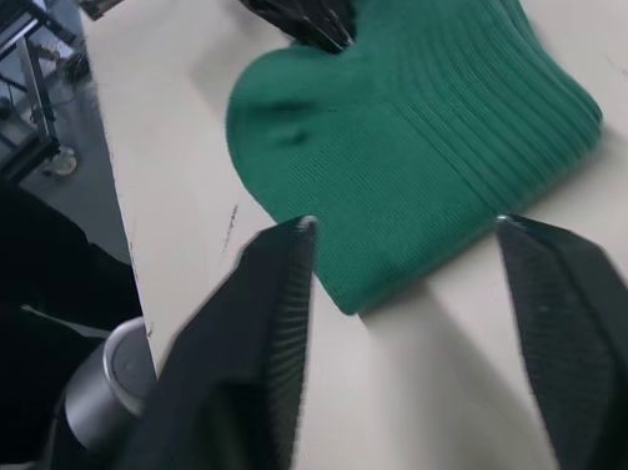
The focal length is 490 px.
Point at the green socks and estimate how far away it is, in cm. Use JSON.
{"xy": [405, 119], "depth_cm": 15.0}
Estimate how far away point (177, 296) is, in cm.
16.3
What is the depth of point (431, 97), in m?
0.149
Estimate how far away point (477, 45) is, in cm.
14.9
